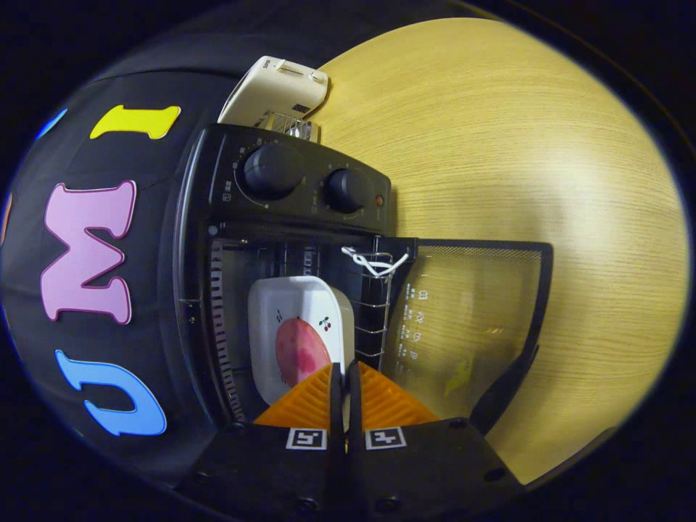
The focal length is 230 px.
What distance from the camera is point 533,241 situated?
13.2 cm

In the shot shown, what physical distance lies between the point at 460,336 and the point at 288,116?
1.499ft

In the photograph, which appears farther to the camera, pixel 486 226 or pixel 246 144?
pixel 486 226

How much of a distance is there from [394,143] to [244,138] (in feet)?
0.614

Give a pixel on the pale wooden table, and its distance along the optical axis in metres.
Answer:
(531,181), 0.132 metres

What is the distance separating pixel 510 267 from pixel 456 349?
86mm

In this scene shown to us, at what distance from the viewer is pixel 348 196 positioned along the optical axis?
0.139m

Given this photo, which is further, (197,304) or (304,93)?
(304,93)

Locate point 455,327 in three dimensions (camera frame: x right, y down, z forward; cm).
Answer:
(8.7, 6.1, 16.8)

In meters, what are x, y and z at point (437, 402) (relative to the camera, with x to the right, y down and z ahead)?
(0.081, 0.147, 0.161)

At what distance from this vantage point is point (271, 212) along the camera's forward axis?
119mm

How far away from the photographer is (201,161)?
89 millimetres

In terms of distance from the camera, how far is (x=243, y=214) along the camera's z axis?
0.358 feet

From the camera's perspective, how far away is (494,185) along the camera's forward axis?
0.156m

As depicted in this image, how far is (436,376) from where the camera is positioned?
169 mm

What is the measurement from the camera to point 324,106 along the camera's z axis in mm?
346

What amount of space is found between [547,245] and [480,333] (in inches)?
3.68

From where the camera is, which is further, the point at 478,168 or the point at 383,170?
the point at 383,170

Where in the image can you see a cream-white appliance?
[275,90]
